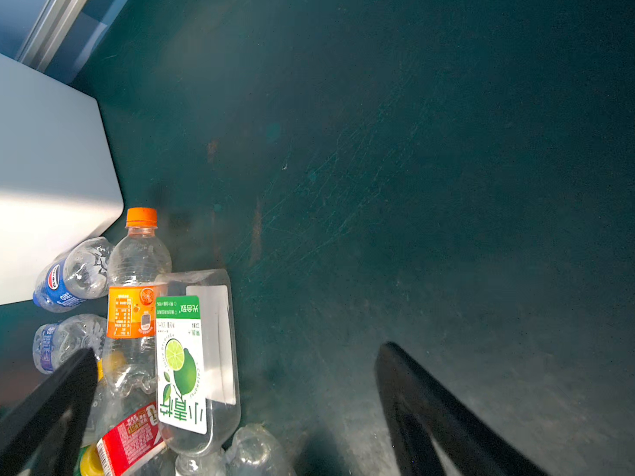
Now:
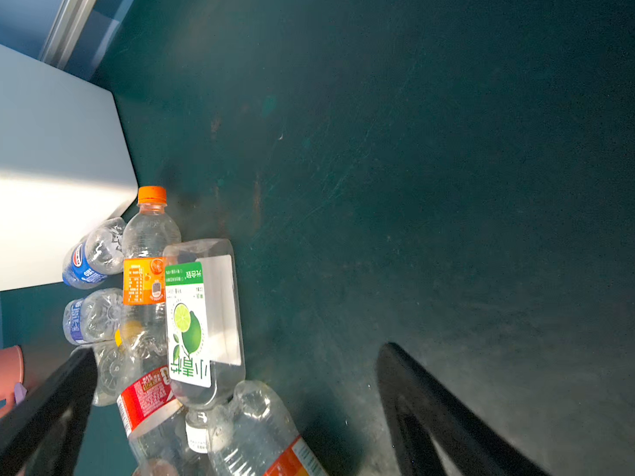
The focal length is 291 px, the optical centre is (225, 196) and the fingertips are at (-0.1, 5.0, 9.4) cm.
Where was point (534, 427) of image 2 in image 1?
out of view
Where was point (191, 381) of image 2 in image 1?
[184, 426]
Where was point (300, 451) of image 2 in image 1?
out of view
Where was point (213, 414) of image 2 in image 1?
[209, 464]
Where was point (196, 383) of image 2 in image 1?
[189, 428]
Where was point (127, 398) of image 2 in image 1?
[109, 442]
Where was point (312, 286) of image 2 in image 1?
[316, 325]
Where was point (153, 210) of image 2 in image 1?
[143, 233]
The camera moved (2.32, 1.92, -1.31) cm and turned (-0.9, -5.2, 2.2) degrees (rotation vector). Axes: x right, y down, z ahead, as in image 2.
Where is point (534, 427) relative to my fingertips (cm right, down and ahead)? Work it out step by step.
In image 1: out of view, so can't triangulate
Estimated depth ≈ 14.4 cm
Right of the camera ≈ 15.2 cm
Down from the camera ≈ 10.7 cm
Offset = (right, down, depth) − fingertips = (15.2, 10.7, 14.4) − (-0.1, 5.0, 9.4) = (15.3, 5.7, 5.0) cm
Between the fingers? no
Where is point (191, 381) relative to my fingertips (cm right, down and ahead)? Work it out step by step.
In image 1: (184, 426)
Lens distortion: small
Corrected for the turn = (184, 426) rotated by (0.9, 5.2, -2.2) degrees = (220, 418)
Disparity in y = 418 − 381 = 37 px
Pixels from centre = 418 − 196 = 222 px
Depth = (focal length × move down − pixels from centre × move ahead) / disparity = (291 × 1.92 − 222 × (-1.31)) / 37 = (558.72 − (-290.82)) / 37 = 849.54 / 37 = 23.0 cm
Right of the camera ≈ -2.7 cm
Down from the camera ≈ 13.7 cm
Offset = (right, down, depth) − fingertips = (-2.7, 13.7, 23.0) − (-0.1, 5.0, 9.4) = (-2.6, 8.7, 13.6) cm
Between the fingers? no
